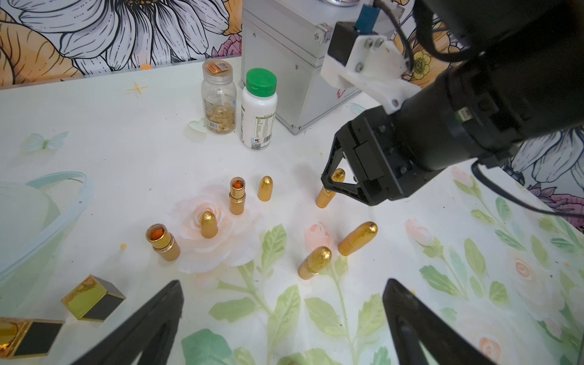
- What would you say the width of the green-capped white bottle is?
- 4.8cm
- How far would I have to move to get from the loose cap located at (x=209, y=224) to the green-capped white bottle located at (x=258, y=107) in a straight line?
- 15.4cm
